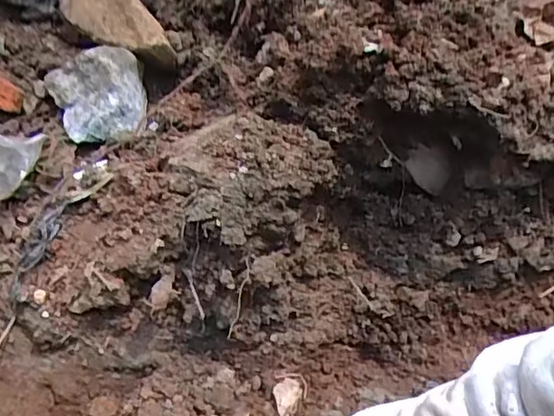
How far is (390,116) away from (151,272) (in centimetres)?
32.1

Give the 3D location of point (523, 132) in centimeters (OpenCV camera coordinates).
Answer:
(27.1, -8.3, 62.5)

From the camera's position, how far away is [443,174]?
720 mm

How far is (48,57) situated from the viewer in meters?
0.832

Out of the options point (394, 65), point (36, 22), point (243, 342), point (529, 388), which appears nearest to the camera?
point (529, 388)

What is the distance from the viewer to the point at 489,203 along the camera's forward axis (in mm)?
720

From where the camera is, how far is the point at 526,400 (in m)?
0.297

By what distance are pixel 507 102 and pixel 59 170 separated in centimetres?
54.4

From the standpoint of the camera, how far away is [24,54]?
0.836 metres

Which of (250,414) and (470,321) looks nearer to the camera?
(250,414)

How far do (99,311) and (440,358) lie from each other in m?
0.448

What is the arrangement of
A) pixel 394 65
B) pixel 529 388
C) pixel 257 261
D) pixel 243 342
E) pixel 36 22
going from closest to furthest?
pixel 529 388 → pixel 394 65 → pixel 257 261 → pixel 243 342 → pixel 36 22

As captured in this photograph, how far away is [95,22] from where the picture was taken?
81.2cm

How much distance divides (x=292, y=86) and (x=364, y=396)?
41.5 centimetres

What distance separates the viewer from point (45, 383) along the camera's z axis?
28.28 inches

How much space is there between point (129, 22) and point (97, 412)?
19.92 inches

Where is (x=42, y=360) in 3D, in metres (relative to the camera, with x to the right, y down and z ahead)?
(-0.284, 0.184, 0.719)

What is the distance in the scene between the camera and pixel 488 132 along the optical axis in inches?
25.80

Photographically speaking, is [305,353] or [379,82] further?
[305,353]

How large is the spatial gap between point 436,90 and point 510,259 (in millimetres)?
281

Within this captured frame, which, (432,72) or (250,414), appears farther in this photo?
(250,414)

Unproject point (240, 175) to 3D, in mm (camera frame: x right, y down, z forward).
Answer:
(-40, -36, 638)

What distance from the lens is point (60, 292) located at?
27.52 inches
